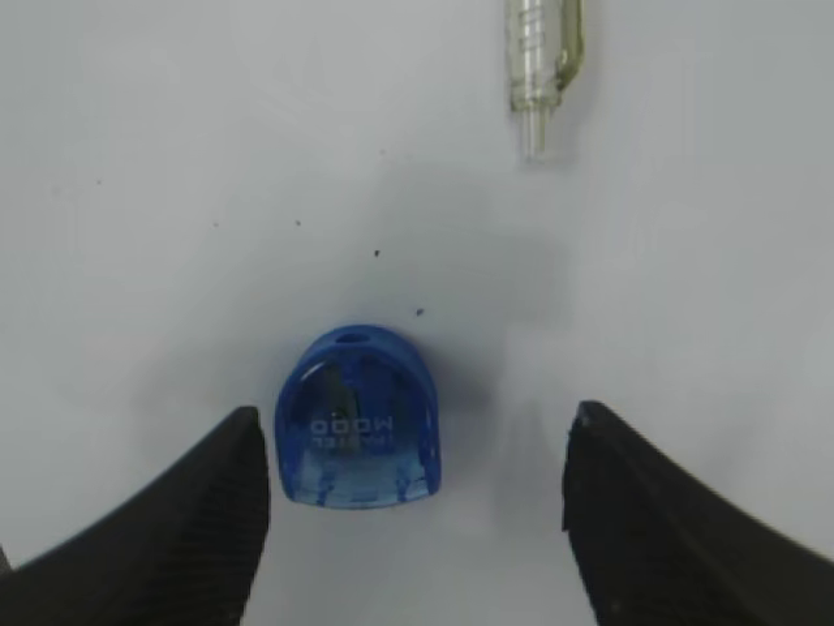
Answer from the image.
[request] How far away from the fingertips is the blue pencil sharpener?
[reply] 21mm
